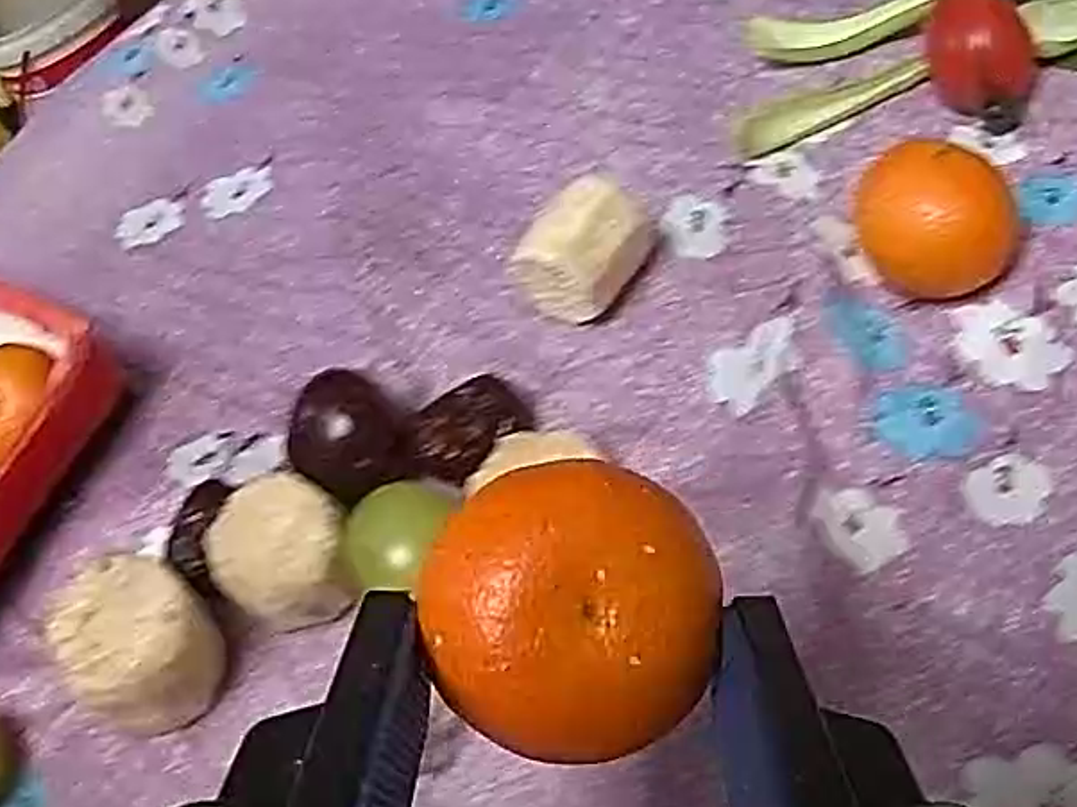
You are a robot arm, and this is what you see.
[request] Rotate the picture 270 degrees clockwise. Does the green tomato near [399, 519] end up above or below the tangerine near [568, 600]?
[reply] Below
[request] A shout from the camera bounces off each object. Which of the tangerine near [568, 600] or the green tomato near [399, 519] sends its echo back slower?
[reply] The green tomato
[request] Pulling a string tight with the tangerine near [568, 600] as the anchor and the green tomato near [399, 519] as the far end, which way does it stretch in the image, right or left?
[reply] Left
[request] With only the camera's flash lighting them and equally reflective surfaces, which should I tell someone will look dimmer, the green tomato near [399, 519] or the tangerine near [568, 600]?
[reply] The green tomato
